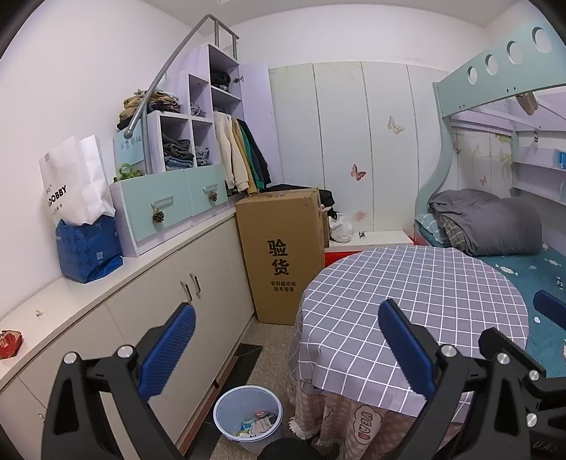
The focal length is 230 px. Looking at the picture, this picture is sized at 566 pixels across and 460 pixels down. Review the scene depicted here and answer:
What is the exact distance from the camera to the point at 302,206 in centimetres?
115.4

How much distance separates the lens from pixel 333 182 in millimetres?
1771

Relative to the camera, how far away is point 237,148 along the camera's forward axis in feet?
4.447

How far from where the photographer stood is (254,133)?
1.707m

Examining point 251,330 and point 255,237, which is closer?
point 255,237

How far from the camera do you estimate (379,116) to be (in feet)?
4.965

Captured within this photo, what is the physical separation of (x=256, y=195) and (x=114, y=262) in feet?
3.131

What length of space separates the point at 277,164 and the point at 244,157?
427mm

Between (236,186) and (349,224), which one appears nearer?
(236,186)

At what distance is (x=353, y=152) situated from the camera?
1660mm

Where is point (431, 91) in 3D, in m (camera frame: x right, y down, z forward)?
(1.224, -1.173, 1.308)

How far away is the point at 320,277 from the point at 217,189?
908 mm

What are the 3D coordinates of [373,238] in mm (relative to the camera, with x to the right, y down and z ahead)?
(700, 60, 1654)

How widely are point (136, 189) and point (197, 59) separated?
43.03 inches

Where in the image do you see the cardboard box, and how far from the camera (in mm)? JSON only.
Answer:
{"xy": [282, 251], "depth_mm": 1261}

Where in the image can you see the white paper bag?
(75, 185)

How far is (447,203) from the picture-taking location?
1328 mm

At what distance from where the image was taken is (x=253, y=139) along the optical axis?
162.0 centimetres
